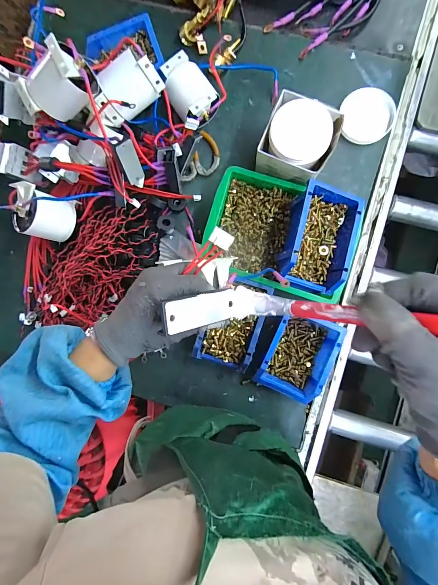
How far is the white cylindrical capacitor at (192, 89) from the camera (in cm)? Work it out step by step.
Opposite edges: (165, 61), (208, 119)
Real span: about 13.4 cm
Span in pixels = sqrt((208 - 165)^2 + (119 - 61)^2) = 72 px
Focal length: about 310 px
Depth = focal length * real span / span in pixels = 310 * 13.4 / 72 = 57.7 cm
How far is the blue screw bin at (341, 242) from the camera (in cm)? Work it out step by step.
Opposite edges: (334, 188), (304, 291)
Real span: about 17.4 cm
Span in pixels = sqrt((334 - 304)^2 + (291 - 188)^2) = 107 px
Depth = focal length * real span / span in pixels = 310 * 17.4 / 107 = 50.4 cm
